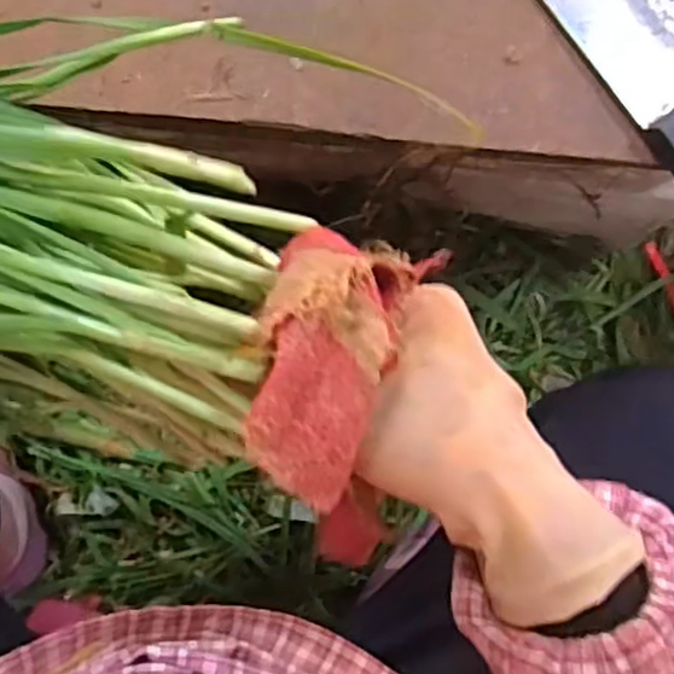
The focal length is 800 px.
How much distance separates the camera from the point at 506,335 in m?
0.780

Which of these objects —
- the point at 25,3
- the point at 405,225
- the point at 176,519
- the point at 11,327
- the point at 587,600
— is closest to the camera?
the point at 11,327

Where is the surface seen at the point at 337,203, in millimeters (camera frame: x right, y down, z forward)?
(-1, -114, 678)

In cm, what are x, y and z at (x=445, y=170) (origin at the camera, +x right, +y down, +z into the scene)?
(8.4, -13.2, 63.6)

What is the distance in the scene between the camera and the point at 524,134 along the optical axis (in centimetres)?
46.3

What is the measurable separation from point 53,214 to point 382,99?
24.4 cm

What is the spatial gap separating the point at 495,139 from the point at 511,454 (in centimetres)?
22.8

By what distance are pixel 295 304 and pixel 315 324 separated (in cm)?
1.2

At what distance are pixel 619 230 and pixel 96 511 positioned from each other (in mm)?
534

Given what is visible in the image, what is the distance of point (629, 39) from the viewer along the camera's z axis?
473mm

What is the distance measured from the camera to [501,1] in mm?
467

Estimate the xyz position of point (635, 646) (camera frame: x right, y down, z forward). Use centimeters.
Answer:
(10.3, 10.7, 28.5)

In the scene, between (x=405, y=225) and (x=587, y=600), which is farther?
(x=405, y=225)

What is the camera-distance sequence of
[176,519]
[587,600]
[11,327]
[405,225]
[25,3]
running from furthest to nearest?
[405,225]
[176,519]
[25,3]
[587,600]
[11,327]

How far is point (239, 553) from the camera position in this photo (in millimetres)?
685

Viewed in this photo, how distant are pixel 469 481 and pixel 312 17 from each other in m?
0.290

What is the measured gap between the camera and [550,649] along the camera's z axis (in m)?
0.296

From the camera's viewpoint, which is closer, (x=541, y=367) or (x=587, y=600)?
(x=587, y=600)

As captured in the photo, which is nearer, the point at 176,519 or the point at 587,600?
the point at 587,600

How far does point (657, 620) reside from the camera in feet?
0.951

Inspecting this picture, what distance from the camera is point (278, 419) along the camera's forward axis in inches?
10.20

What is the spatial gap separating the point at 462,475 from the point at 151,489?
437 mm

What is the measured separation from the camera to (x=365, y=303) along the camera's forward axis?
0.262m
